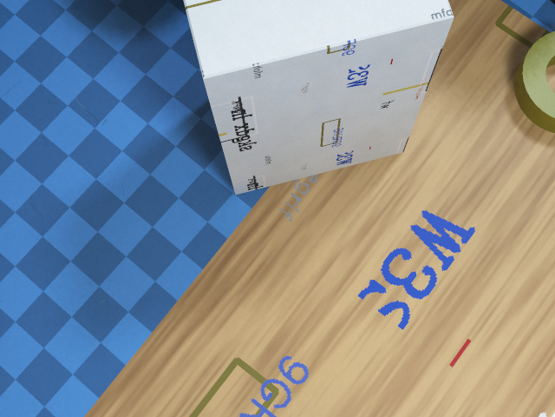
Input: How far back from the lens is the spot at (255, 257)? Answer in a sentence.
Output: I'd say 469 mm.
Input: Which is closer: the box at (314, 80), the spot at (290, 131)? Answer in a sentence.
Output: The box at (314, 80) is closest.
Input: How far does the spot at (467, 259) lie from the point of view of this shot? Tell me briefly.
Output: 465 mm from the camera.
